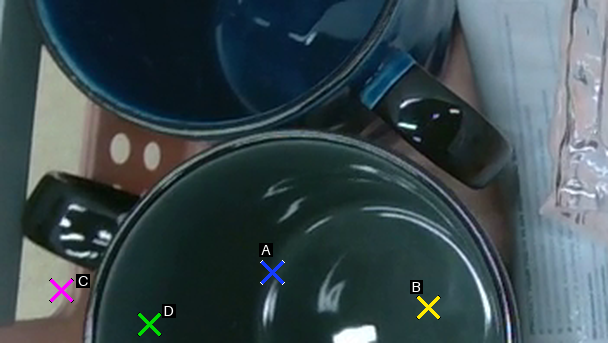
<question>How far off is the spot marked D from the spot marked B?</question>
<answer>Just about 84 mm.</answer>
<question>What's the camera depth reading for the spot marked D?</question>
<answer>About 179 mm.</answer>
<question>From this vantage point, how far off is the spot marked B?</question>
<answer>I'd estimate 223 mm.</answer>
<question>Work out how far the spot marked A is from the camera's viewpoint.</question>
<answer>It's 224 mm away.</answer>
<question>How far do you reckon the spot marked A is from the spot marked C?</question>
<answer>The distance is about 54 mm.</answer>
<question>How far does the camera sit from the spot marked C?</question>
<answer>Around 211 mm.</answer>
